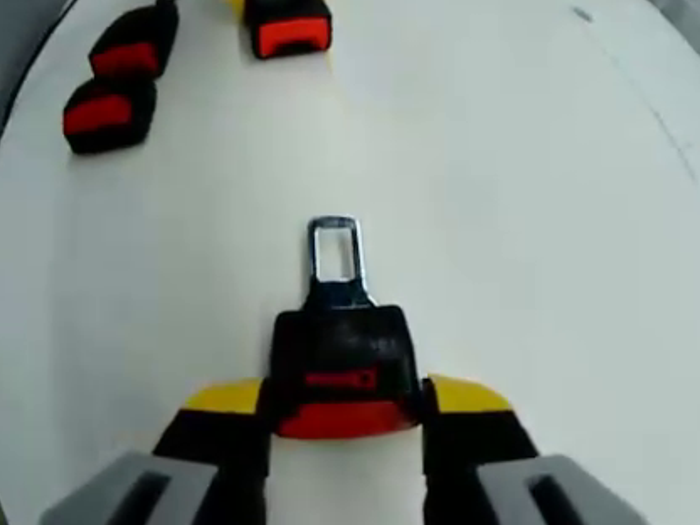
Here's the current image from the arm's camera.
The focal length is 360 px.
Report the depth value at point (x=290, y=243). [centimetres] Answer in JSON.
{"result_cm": 15.4}
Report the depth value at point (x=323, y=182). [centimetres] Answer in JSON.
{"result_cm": 16.6}
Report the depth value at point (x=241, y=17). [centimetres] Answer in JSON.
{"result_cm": 20.1}
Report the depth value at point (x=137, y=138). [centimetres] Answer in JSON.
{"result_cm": 15.3}
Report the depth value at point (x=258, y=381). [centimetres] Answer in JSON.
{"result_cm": 10.3}
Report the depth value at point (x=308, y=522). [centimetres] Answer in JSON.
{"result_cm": 11.5}
